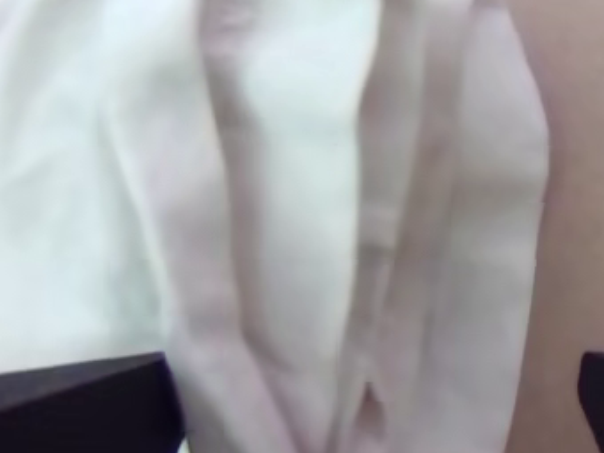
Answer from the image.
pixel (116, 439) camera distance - 8.2 cm
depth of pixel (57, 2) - 13.0 cm
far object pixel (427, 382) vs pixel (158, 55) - pixel (427, 382)
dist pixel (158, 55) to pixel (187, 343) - 5.1 cm
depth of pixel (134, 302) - 11.8 cm
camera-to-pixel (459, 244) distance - 12.8 cm
